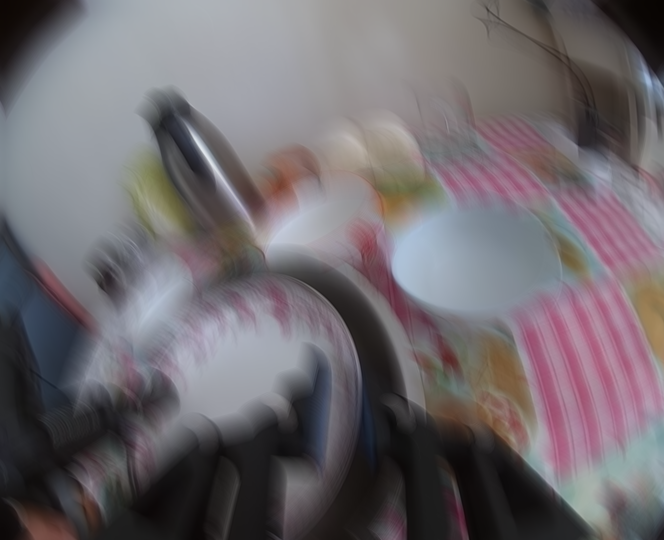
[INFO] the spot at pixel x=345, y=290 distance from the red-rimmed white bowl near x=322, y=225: 14 cm
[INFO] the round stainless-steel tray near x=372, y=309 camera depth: 13 cm
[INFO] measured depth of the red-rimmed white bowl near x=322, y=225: 27 cm
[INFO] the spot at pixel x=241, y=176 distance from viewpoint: 41 cm
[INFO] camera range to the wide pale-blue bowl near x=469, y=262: 17 cm
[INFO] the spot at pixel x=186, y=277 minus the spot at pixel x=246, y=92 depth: -18 cm
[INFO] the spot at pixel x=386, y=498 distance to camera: 6 cm
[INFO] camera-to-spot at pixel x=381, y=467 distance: 6 cm
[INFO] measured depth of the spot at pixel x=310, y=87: 42 cm
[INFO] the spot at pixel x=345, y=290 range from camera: 15 cm
